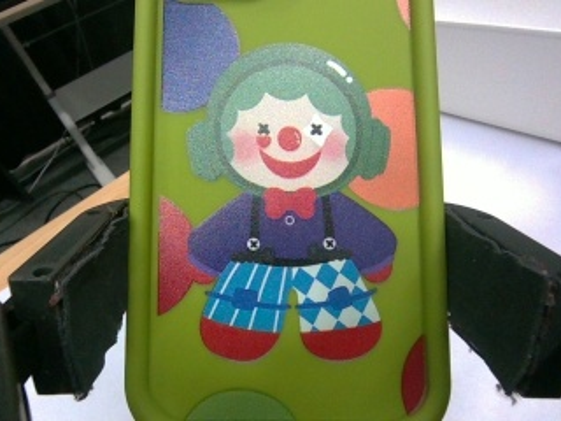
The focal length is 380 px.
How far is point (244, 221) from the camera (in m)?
0.083
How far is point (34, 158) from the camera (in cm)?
199.5
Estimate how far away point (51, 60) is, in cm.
159.8
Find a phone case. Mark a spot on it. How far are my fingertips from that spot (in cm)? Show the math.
Where the fingertips would meet: pixel (279, 236), depth ≈ 11.4 cm
Phone case: pixel (286, 325), depth ≈ 8.1 cm
Forward = object depth − fingertip depth = 8.1 − 11.4 = -3.3 cm
Right of the fingertips ≈ -0.1 cm
Down from the fingertips ≈ 1.7 cm
Straight-line distance = √(forward² + right² + down²) = √((-3.3)² + (-0.1)² + 1.7²) = 3.7 cm
